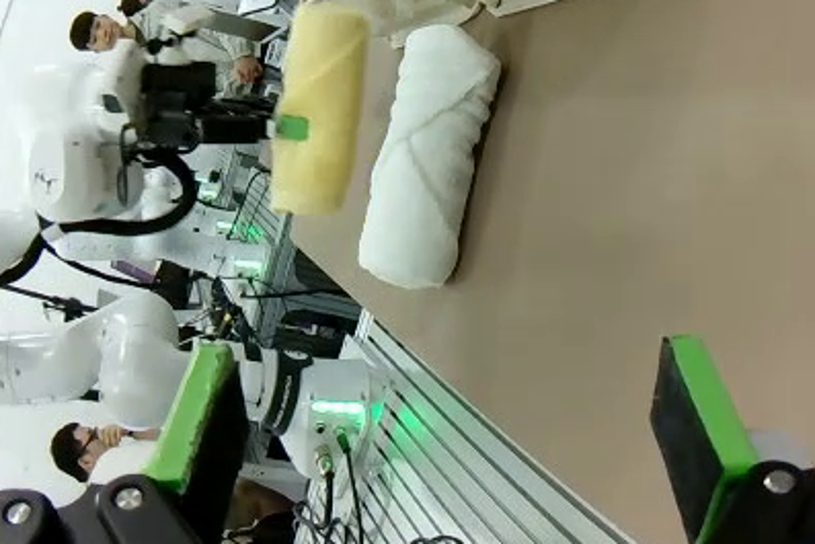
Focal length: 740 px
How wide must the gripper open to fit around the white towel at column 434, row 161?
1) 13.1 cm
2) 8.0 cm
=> 2) 8.0 cm
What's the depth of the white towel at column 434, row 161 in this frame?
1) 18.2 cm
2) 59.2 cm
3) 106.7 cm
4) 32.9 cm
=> 2) 59.2 cm
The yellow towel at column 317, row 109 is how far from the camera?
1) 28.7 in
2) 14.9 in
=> 1) 28.7 in
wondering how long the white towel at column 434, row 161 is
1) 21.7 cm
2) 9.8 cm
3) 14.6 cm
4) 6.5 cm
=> 1) 21.7 cm
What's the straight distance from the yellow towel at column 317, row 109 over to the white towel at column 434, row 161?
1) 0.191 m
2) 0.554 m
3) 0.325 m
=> 1) 0.191 m
